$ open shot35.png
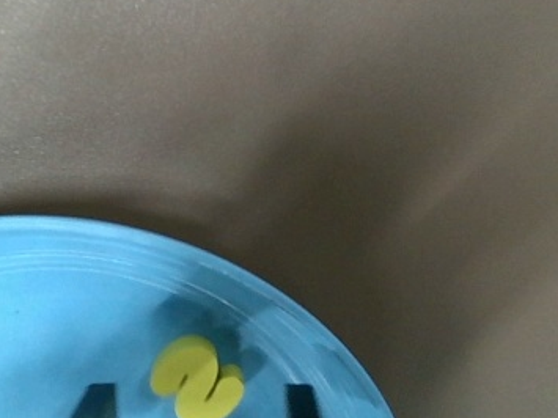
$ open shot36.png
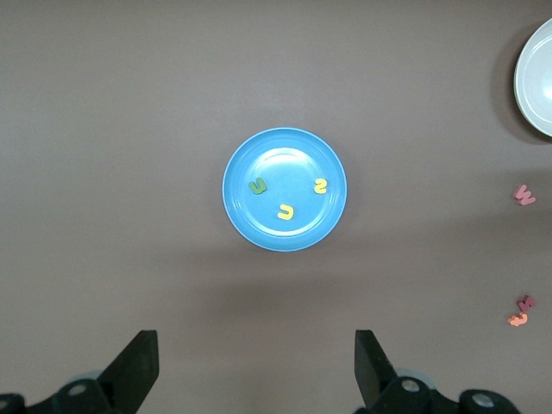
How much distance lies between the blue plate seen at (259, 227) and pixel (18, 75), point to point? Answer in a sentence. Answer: They're about 45.0 centimetres apart.
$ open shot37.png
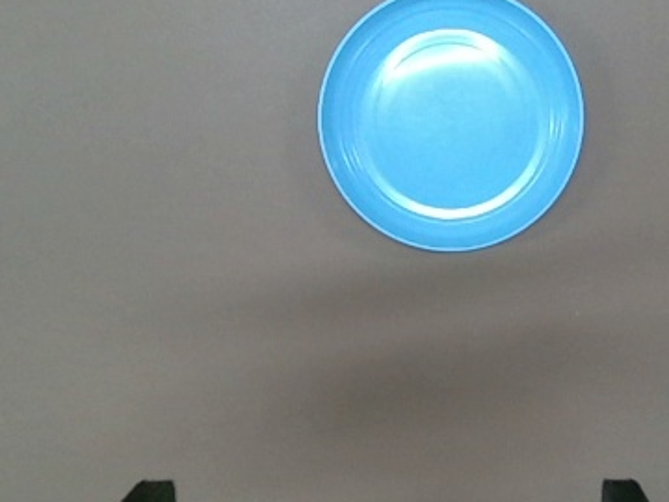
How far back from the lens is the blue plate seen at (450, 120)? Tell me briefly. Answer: Around 54.4 centimetres.
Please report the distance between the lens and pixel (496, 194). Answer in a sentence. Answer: It's roughly 54.9 centimetres from the lens.
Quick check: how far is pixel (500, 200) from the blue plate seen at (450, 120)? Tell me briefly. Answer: Looks like 7.3 centimetres.
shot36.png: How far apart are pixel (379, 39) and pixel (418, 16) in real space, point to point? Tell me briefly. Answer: Around 7.0 centimetres.
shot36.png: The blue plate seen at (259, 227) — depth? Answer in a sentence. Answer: It's about 55.2 centimetres away.
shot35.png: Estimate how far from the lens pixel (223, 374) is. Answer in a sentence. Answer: Its depth is about 16.5 centimetres.
